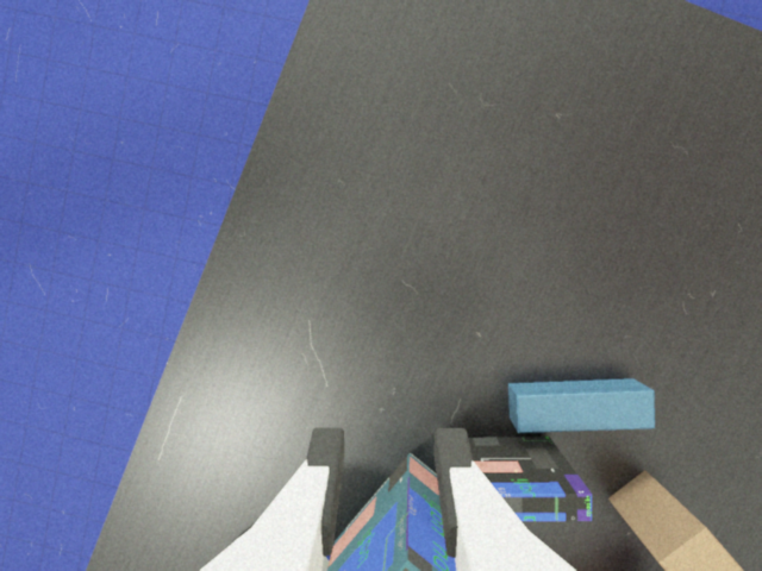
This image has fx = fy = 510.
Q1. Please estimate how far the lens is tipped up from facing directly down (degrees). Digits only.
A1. 5

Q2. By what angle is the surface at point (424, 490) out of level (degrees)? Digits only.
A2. 90

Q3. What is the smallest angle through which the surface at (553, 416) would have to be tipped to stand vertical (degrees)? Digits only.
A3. 90

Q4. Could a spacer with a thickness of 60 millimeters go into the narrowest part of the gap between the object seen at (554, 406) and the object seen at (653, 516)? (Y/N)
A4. N.

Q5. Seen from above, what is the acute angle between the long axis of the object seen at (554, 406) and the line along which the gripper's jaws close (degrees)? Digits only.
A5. 3

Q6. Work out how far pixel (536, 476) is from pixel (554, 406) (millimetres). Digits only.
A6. 39

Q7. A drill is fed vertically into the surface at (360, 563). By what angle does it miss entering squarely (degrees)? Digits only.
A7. 90

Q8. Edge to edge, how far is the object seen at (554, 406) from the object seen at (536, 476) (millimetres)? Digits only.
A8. 11

